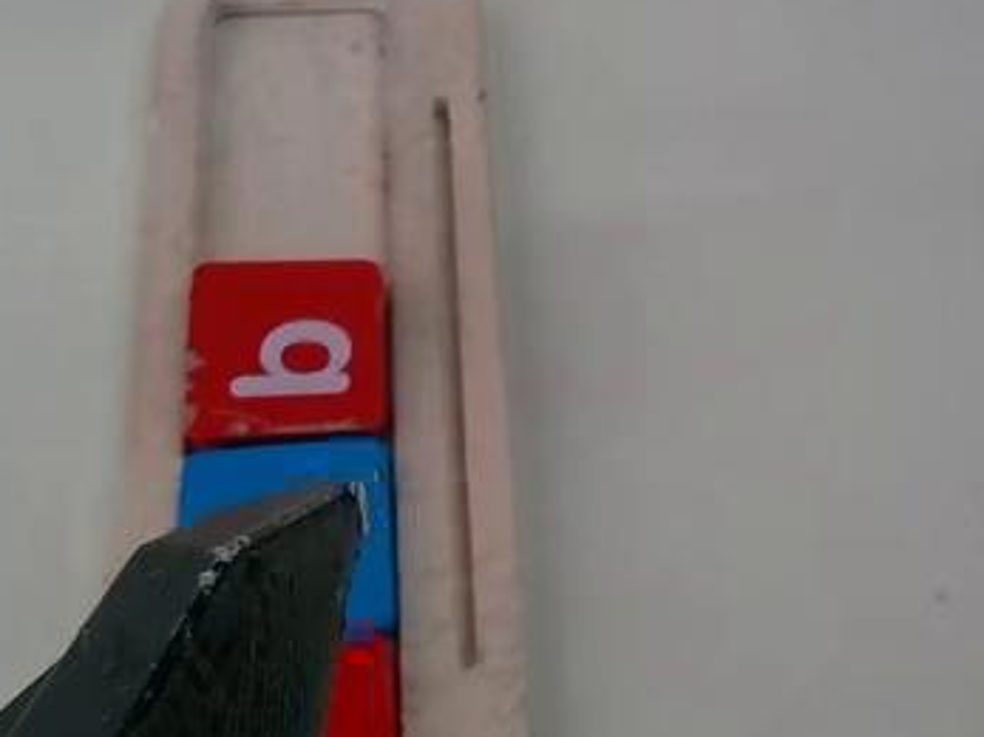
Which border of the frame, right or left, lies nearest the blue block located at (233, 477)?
Left.
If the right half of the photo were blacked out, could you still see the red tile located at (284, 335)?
Yes.
